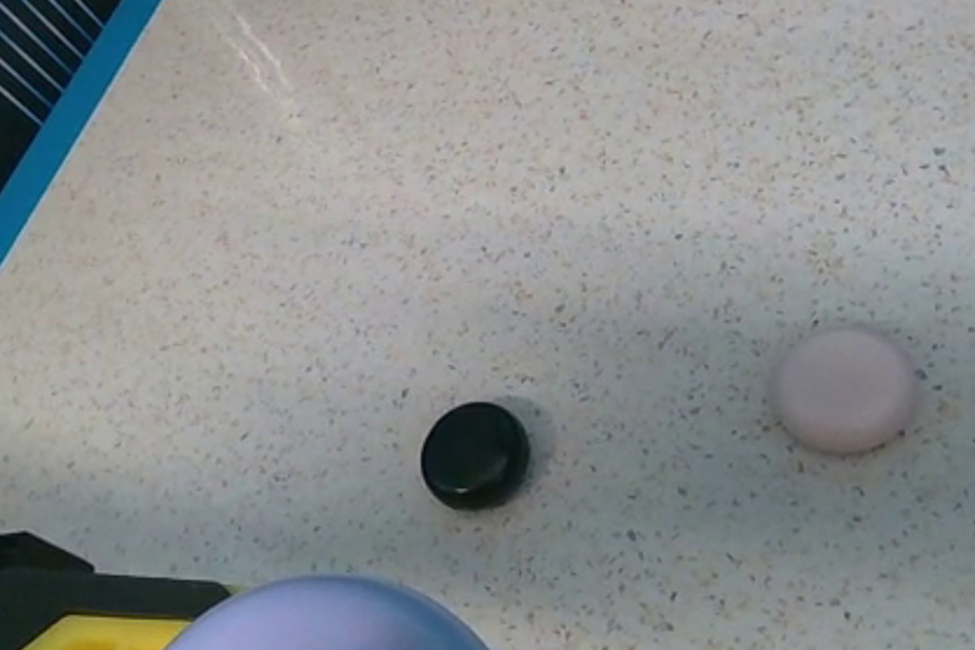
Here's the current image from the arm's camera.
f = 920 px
Tell me the distance from the viewpoint to the pink case at (842, 389). Round it.
Answer: I'd estimate 13 in.
Estimate the black case at (478, 454)'s real width, not how big it looks in the image. Round it.
Answer: Roughly 2 in.
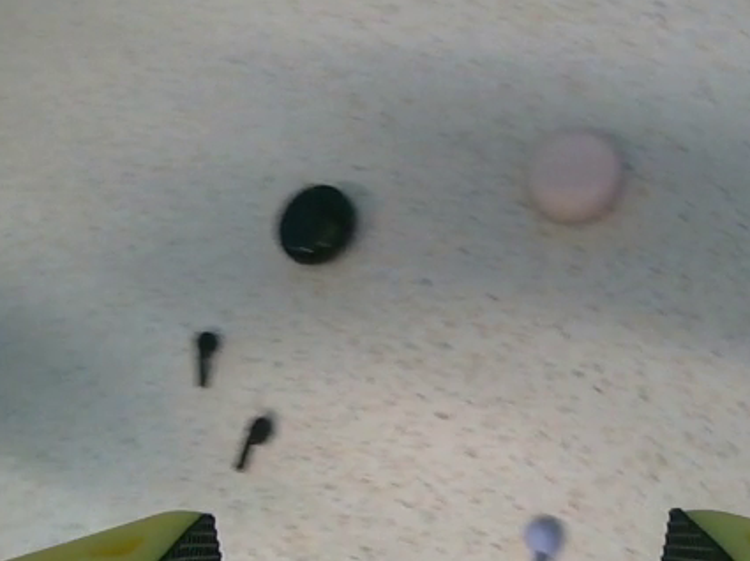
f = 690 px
Tell me the distance from the viewpoint to the shut pale pink case at (576, 177). Round it.
Answer: I'd estimate 14 in.
Estimate the shut black case at (318, 223)'s real width, not how big it looks in the image. Round it.
Answer: Roughly 2 in.
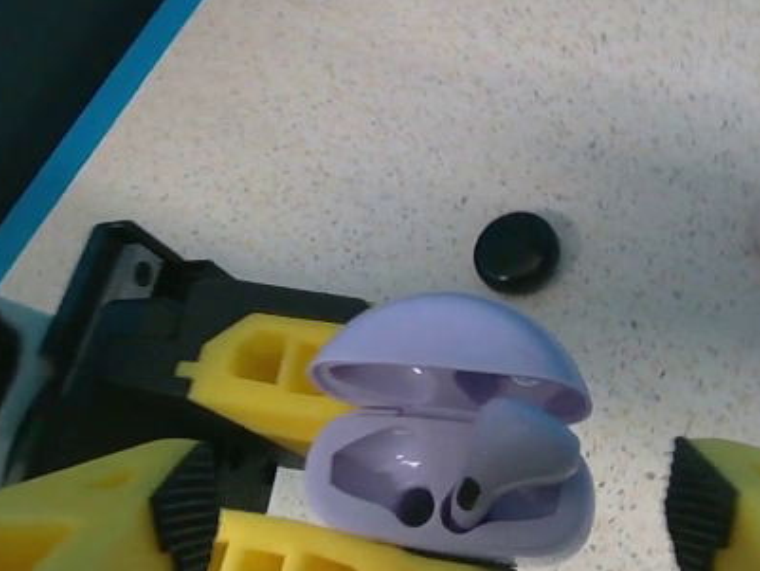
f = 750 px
Tell me the distance from the viewpoint to the round black case. Round it.
Answer: I'd estimate 16 in.
Estimate the round black case's real width, not how big it looks in the image. Round it.
Answer: Roughly 2 in.
